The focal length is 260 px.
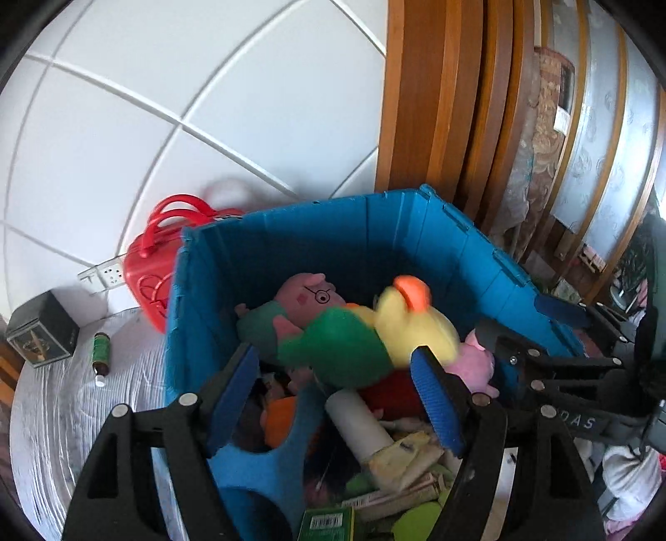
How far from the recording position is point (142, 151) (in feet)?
1.22

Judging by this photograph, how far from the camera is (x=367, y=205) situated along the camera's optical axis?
41.7 centimetres

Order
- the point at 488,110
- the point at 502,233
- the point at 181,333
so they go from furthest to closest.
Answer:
1. the point at 502,233
2. the point at 488,110
3. the point at 181,333

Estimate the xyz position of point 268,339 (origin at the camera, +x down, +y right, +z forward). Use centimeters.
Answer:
(9.1, -9.9, 38.1)

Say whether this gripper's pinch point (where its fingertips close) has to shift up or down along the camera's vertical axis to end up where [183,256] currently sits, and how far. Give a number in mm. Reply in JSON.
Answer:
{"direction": "up", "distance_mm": 65}

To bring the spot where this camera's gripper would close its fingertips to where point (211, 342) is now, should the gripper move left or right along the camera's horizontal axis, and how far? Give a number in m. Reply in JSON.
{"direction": "left", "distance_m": 0.145}

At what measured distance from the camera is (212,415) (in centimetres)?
6.8

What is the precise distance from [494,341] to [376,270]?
0.41 metres

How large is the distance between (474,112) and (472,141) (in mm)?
82

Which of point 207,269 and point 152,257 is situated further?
point 152,257

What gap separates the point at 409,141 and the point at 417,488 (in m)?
0.63

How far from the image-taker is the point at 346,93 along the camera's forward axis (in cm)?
47.6

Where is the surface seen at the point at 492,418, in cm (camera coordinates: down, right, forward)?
(4.5, 5.2, 6.2)

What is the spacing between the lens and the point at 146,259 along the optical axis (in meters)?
0.40

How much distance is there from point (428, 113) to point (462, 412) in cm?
61.5

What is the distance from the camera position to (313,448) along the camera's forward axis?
0.25 metres

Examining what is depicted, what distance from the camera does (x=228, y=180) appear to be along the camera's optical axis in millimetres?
521

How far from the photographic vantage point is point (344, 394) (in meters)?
0.29

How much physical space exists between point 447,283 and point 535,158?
2.630 feet

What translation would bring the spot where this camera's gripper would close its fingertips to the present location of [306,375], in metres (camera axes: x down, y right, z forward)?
(0.092, -0.035, 0.195)

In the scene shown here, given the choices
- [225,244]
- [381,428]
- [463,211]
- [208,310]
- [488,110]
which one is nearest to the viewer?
[381,428]

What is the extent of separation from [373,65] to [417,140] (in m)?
0.22

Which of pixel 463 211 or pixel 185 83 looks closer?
pixel 185 83

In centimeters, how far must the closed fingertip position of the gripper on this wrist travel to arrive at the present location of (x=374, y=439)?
18.4

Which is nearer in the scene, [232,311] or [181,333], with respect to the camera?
[181,333]

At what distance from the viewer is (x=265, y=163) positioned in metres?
0.53

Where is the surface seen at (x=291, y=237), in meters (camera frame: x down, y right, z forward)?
(-0.071, -0.067, 0.413)
